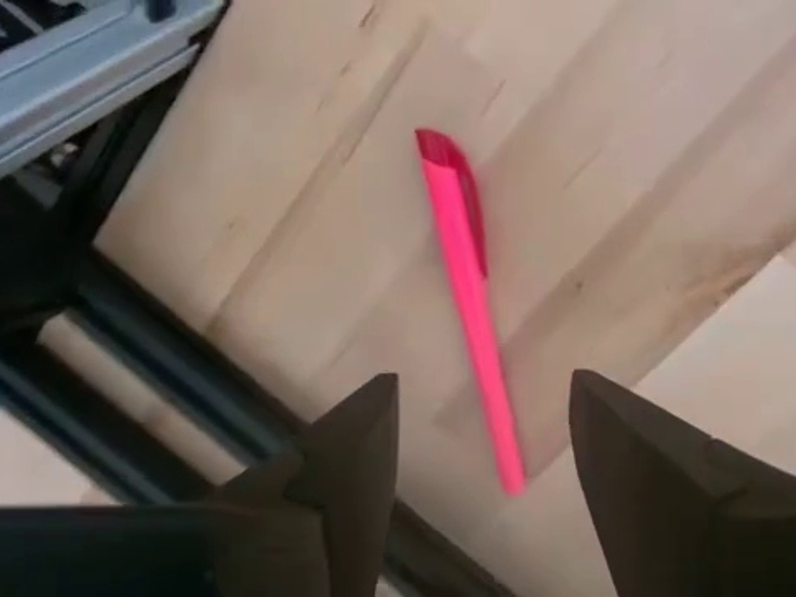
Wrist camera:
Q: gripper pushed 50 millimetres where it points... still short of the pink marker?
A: Yes.
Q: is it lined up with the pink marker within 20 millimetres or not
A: Yes.
